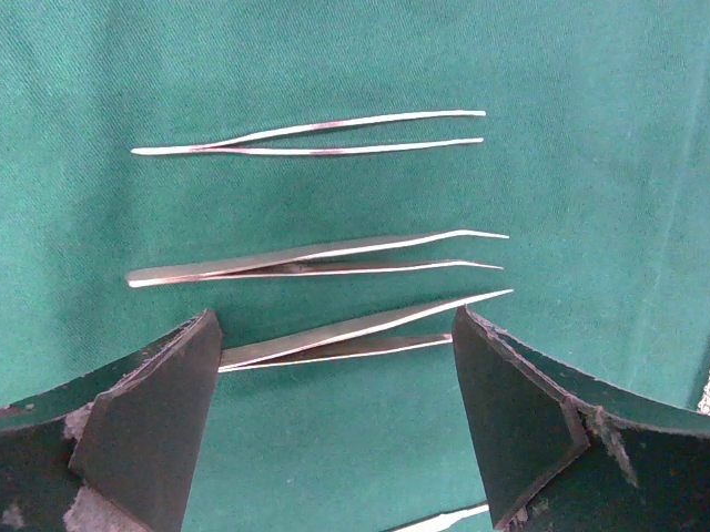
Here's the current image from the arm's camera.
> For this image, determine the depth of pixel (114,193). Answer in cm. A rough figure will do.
Approx. 13 cm
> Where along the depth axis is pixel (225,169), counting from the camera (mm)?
Approx. 134 mm
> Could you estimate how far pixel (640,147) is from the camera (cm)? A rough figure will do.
Approx. 18 cm
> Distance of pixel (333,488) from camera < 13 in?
Yep
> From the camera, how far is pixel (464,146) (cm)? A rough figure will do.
Approx. 16 cm
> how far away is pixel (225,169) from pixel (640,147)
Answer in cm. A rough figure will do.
Approx. 15 cm
